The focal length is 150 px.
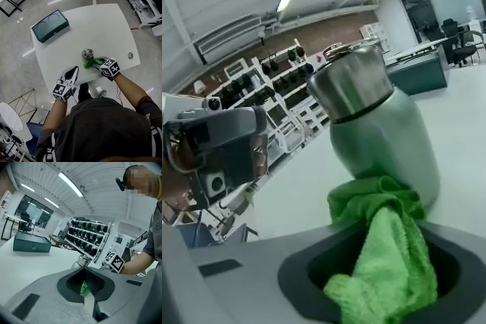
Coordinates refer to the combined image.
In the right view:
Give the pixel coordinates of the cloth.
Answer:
[381,275]

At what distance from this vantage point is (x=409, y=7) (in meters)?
2.981

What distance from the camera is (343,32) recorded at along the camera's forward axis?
373.6 cm

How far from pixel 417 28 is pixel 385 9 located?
1298mm

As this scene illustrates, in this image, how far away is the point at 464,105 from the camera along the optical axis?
0.539ft

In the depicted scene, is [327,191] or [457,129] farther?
[327,191]

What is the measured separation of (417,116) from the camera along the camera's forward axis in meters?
0.085

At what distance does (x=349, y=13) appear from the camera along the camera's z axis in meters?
3.618

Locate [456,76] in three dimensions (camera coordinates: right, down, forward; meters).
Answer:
(0.304, -0.211, 0.242)

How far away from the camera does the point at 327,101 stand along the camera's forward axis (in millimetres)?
89

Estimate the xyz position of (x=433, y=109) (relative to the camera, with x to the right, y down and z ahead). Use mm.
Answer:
(185, -92, 210)

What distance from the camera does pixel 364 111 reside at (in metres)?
0.084

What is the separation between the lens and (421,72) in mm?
252

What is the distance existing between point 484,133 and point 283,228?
30.3cm

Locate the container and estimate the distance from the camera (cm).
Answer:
(381,133), 8.4 cm

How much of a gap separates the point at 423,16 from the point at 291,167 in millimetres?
5938

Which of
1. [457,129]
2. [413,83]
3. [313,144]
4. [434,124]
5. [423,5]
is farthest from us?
[423,5]

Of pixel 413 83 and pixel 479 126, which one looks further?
pixel 413 83

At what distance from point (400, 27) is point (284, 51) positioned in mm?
3950
